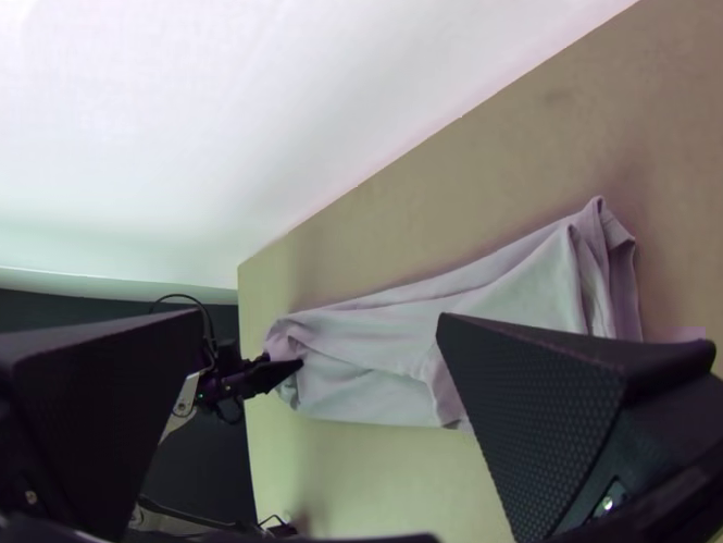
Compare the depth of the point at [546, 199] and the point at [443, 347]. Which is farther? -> the point at [546, 199]
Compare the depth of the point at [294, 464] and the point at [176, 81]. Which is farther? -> the point at [294, 464]
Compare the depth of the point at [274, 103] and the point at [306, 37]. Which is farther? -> the point at [274, 103]
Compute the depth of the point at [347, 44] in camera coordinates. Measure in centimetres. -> about 30.1 cm
